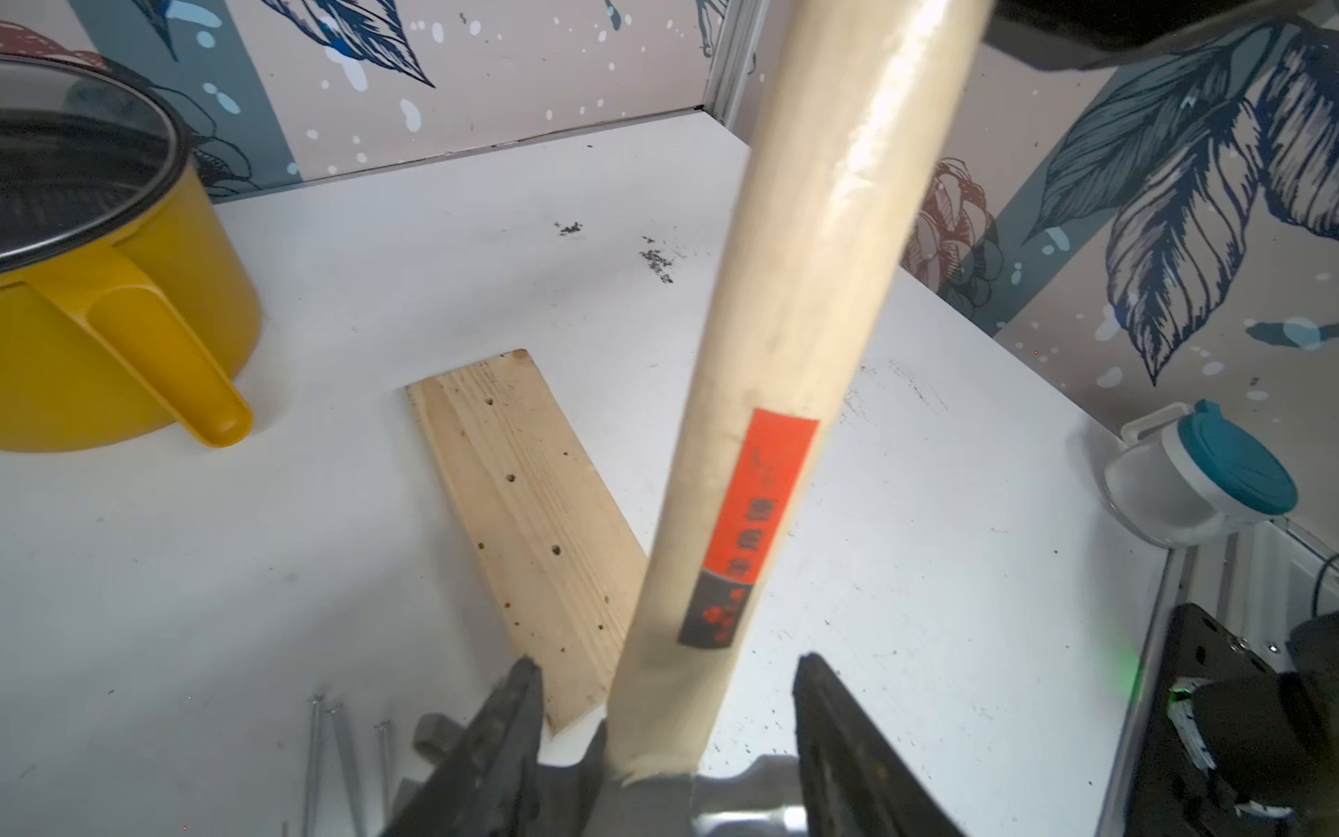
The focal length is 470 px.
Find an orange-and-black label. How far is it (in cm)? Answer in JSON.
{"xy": [778, 437], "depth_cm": 9.5}
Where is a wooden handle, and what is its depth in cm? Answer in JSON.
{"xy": [858, 114], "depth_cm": 7.5}
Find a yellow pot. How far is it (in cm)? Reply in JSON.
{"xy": [127, 294], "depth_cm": 19.9}
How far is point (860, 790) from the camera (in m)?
0.07
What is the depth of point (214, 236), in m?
0.27
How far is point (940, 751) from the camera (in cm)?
28.0
